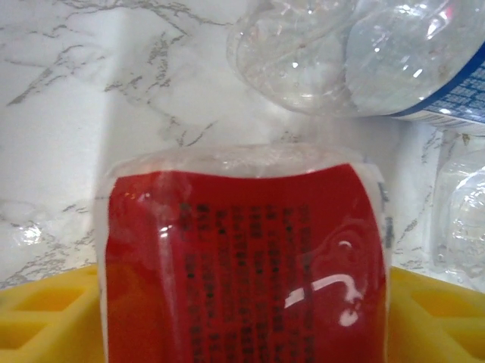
[request] Move the end effector until it points at the red-labelled bottle at [242, 265] — how far in each direction, sideways and vertical, in centimetres?
[reply] left 0.0 cm, up 3.1 cm
